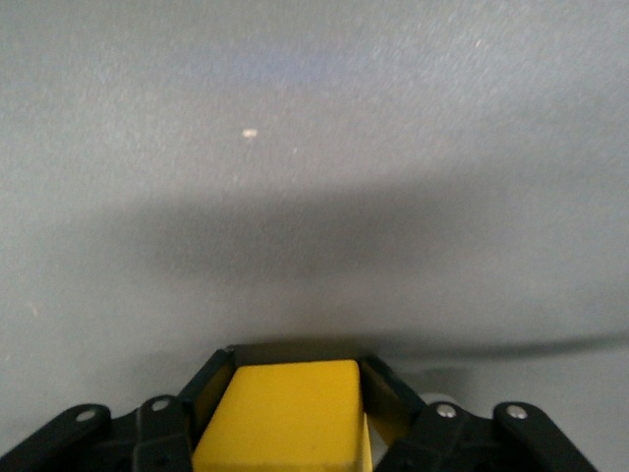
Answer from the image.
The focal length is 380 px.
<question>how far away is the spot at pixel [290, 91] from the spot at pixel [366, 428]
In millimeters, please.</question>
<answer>Approximately 120 millimeters.</answer>
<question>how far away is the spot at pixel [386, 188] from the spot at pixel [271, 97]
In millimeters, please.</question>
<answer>Approximately 48 millimeters.</answer>
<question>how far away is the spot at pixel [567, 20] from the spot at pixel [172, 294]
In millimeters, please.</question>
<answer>Approximately 158 millimeters.</answer>
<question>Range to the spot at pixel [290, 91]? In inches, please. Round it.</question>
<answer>Approximately 5 inches.</answer>
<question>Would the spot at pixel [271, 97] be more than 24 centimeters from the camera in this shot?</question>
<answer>No.</answer>
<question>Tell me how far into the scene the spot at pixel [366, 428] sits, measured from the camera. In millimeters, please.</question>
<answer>Approximately 137 millimeters.</answer>
